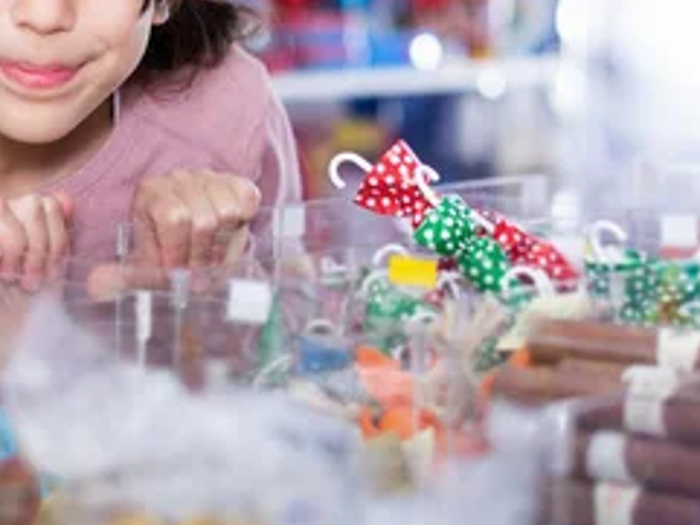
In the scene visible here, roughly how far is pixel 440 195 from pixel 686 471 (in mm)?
561

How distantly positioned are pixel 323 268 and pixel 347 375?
0.76 feet

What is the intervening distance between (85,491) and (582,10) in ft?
12.5

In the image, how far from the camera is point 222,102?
1.85 m

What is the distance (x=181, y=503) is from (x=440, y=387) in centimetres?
33

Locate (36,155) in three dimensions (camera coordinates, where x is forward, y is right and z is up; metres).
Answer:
(1.67, -0.25, 0.09)

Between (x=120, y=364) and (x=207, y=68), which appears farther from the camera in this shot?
(x=207, y=68)

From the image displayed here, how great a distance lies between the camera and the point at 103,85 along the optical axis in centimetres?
145

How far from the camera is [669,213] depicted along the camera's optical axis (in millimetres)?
1766

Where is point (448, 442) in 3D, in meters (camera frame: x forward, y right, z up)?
(0.99, 0.05, -0.08)

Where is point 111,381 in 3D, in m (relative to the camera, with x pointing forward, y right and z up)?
(0.98, -0.11, -0.06)

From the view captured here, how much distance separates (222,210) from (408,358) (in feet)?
1.43

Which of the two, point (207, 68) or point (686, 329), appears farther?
point (207, 68)

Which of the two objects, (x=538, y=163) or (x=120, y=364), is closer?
(x=120, y=364)

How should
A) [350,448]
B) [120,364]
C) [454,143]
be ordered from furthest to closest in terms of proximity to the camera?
1. [454,143]
2. [120,364]
3. [350,448]

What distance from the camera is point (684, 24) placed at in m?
5.18

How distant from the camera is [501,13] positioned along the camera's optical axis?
13.9 feet

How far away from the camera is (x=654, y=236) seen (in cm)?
171

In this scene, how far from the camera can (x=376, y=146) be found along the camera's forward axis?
399 centimetres

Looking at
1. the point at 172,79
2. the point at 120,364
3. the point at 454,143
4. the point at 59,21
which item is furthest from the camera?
the point at 454,143

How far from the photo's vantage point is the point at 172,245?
60.2 inches

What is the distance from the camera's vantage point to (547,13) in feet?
14.3

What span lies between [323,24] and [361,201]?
2222mm
